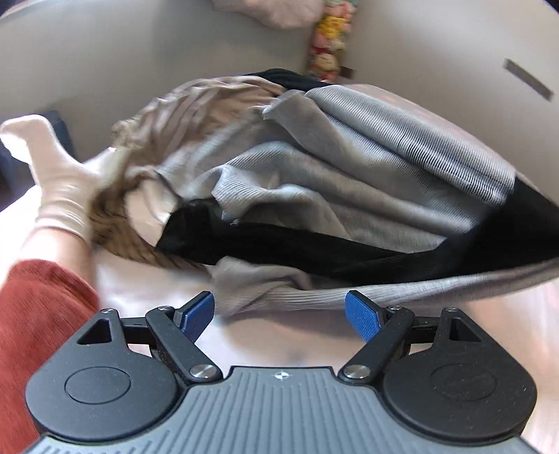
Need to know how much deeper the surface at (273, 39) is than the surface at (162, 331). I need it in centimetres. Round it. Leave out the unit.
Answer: 124
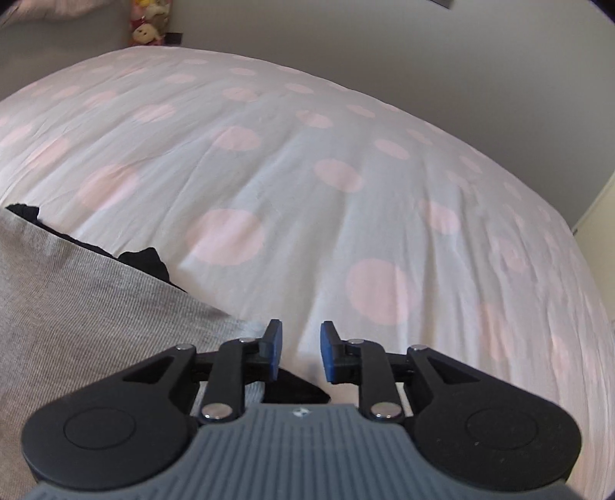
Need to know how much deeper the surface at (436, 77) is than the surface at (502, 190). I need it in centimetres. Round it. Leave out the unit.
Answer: 58
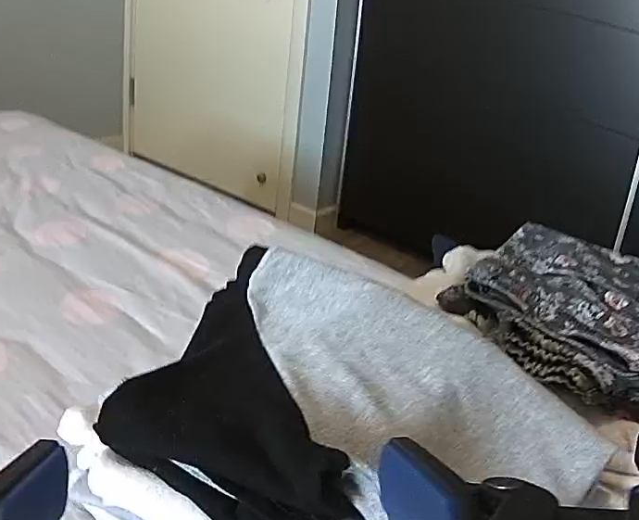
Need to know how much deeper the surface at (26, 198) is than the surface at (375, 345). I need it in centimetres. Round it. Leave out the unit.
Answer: 52
